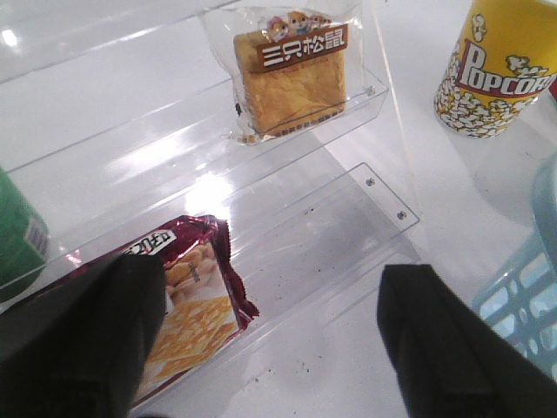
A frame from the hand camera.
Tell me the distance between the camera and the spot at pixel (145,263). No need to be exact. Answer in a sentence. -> The estimated depth of the spot at pixel (145,263) from the camera is 106 millimeters.
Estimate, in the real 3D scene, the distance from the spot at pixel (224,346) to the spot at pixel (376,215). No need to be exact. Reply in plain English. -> Straight-line distance, the spot at pixel (224,346) to the spot at pixel (376,215): 192 millimeters.
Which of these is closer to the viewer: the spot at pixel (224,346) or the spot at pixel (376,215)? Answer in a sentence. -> Between the spot at pixel (224,346) and the spot at pixel (376,215), the one that comes first in depth is the spot at pixel (224,346).
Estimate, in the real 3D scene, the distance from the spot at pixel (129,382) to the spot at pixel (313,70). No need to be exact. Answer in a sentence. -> The spot at pixel (129,382) and the spot at pixel (313,70) sit about 258 millimeters from each other.
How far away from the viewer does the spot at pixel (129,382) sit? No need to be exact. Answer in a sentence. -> The camera sees the spot at pixel (129,382) at a depth of 83 millimeters.
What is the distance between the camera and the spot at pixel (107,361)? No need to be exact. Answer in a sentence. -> The range from the camera to the spot at pixel (107,361) is 74 millimeters.
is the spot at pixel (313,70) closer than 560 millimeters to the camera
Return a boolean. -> True
